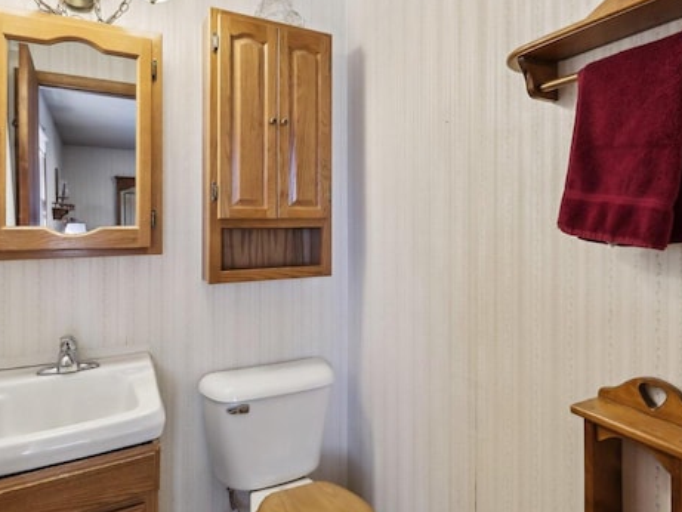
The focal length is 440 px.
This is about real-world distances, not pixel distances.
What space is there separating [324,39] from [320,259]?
829 mm

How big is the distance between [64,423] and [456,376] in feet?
3.94

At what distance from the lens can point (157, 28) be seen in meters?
1.51

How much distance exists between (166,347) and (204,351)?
138 mm

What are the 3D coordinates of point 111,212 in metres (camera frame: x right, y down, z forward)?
(-0.74, -0.14, 1.43)

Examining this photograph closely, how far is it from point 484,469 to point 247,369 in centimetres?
90

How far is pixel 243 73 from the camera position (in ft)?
4.84

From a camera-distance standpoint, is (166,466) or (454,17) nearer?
(454,17)

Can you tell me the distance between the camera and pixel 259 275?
1.58 meters

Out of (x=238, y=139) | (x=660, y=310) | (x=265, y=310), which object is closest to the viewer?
(x=660, y=310)

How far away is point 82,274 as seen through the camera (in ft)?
4.82

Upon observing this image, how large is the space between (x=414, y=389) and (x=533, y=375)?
0.51 m

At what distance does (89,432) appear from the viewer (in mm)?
1098

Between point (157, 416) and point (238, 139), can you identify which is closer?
point (157, 416)

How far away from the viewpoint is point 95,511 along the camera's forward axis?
1.15 m

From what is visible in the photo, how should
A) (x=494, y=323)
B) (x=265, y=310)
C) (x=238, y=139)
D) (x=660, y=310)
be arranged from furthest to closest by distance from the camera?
(x=265, y=310)
(x=238, y=139)
(x=494, y=323)
(x=660, y=310)

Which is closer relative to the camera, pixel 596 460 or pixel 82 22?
pixel 596 460

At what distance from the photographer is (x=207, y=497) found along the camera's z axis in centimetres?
169

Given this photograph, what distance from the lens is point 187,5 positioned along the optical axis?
5.12 ft

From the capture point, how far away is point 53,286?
143 cm

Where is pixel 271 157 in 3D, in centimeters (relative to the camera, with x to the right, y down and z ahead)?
(-24, -35, 153)

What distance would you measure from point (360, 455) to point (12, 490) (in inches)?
47.3

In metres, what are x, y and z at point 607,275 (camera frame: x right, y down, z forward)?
(0.56, 0.04, 0.91)
